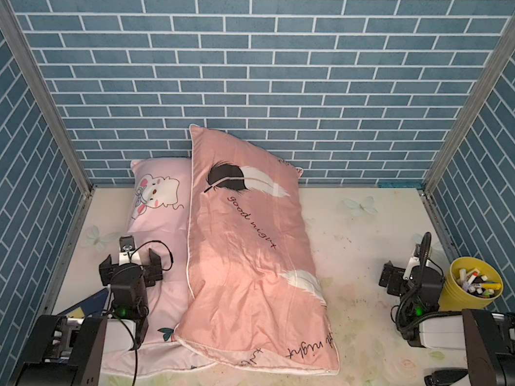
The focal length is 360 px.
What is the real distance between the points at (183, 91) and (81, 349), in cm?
74.6
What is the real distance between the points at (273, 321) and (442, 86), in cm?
78.5
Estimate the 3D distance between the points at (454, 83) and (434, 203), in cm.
42.6
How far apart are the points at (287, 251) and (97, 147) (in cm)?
68.7
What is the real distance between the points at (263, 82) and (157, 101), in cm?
30.5
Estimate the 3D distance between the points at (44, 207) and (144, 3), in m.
0.604
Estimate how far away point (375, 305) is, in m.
0.964
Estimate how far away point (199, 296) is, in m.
0.783
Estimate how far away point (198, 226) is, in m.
0.868
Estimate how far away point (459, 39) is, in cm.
89.6
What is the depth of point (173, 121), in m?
1.075
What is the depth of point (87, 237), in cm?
109.9
